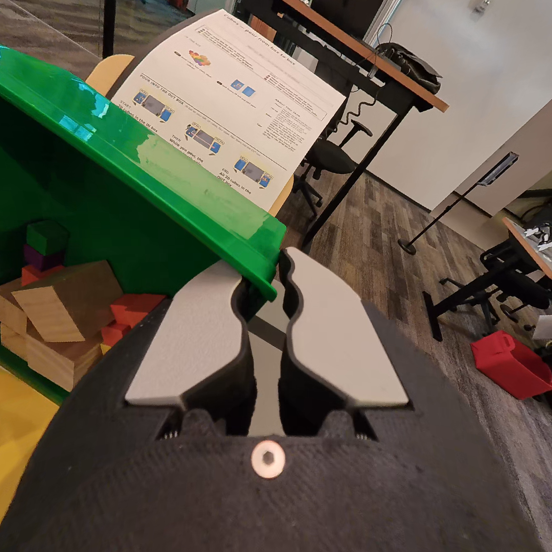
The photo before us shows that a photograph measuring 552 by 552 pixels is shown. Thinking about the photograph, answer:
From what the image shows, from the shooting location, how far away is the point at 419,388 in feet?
0.222

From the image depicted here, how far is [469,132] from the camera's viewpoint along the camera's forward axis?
146.80 inches

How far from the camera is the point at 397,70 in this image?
1.192m

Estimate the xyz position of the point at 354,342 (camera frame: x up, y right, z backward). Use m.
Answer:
(-0.019, 0.022, -0.079)

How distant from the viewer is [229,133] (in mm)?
413

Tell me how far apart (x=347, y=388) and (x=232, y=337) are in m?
0.033

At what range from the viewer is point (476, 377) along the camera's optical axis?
2.164 m

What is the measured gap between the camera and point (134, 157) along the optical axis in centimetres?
11.4

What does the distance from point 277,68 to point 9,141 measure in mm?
463

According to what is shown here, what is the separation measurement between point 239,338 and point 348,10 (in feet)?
6.033

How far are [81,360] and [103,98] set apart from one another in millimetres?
193

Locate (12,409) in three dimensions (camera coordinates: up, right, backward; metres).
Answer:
(-0.167, -0.331, -0.333)

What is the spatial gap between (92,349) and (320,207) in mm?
2766

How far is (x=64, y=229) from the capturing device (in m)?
0.212

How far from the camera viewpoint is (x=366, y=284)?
2279 millimetres

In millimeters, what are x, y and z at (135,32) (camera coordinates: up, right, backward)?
(3243, -1870, -3525)

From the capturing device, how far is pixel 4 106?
0.513ft
